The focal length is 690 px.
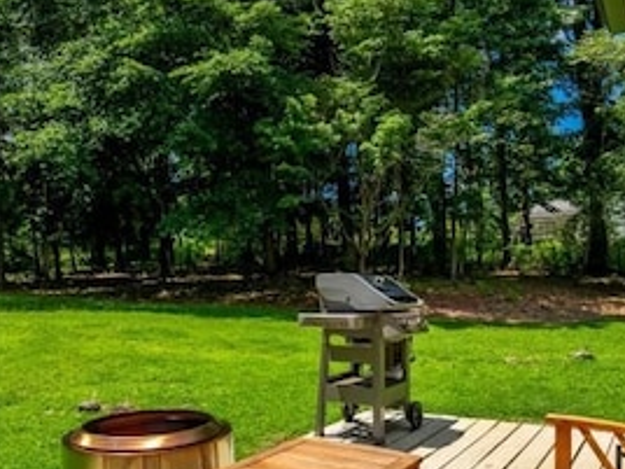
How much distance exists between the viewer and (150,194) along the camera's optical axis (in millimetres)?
14892

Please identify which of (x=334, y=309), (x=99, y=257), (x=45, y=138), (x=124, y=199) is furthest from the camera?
(x=99, y=257)

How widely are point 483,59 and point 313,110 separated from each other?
3.43 m

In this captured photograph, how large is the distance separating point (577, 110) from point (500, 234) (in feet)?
9.86

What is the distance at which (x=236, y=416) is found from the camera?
479cm

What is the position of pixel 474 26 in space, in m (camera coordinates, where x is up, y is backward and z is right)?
(3.43, -12.26, 2.68)

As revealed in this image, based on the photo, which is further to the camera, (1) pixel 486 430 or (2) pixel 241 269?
(2) pixel 241 269

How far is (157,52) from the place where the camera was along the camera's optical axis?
13.2 meters

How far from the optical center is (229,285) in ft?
45.7

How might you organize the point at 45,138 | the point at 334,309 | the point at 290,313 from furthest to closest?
1. the point at 45,138
2. the point at 290,313
3. the point at 334,309

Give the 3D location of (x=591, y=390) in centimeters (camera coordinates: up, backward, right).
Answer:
(-132, -578, 230)

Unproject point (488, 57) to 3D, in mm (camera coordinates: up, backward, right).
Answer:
(3446, -14414, 3444)

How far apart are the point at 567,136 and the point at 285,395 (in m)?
11.6

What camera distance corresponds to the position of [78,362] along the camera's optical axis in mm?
6496

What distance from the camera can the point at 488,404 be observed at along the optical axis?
5286mm

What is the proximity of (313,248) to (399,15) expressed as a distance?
6430 mm

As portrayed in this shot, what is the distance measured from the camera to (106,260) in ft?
73.3

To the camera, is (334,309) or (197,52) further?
(197,52)

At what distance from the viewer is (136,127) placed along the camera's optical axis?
13134 mm

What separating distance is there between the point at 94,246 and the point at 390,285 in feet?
54.3

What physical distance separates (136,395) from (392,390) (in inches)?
92.0

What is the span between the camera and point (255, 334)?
847 cm
